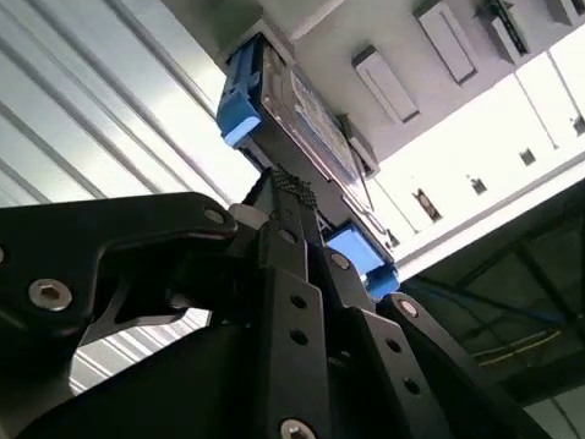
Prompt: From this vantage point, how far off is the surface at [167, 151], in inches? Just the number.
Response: 14.5

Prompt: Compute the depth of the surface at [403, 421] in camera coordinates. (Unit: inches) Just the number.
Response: 3.0

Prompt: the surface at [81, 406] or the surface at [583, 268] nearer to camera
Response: surface at [81, 406]

